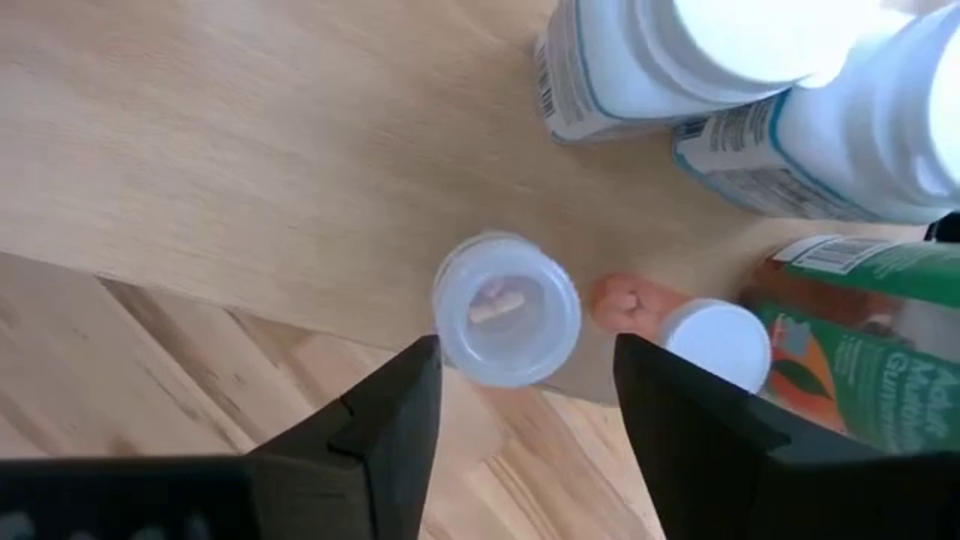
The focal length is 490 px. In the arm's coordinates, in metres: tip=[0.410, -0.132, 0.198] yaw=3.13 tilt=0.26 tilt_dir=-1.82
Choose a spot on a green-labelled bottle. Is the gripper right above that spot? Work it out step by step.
Green-labelled bottle: at (863, 324)
Where the gripper would land: (530, 342)
Offset right in the image ≈ 0.087 m
Offset up in the image ≈ 0.003 m
Image right, in the arm's axes = (cos(yaw), sin(yaw)) = (cos(3.13), sin(3.13)) = (-1.000, 0.012)
Image up, in the arm's axes = (-sin(yaw), cos(yaw)) = (-0.012, -1.000)
Move = offset right · image right + offset up · image up = 0.087 · (-1.000, 0.012) + 0.003 · (-0.012, -1.000) = (-0.087, -0.002) m
New position = tip + move = (0.410, -0.132) + (-0.087, -0.002) = (0.323, -0.134) m
Length of the move = √((-0.087)² + (-0.002)²) = 0.087 m
Lined up (within 0.02 m)? 0.087 ≥ 0.02, so no
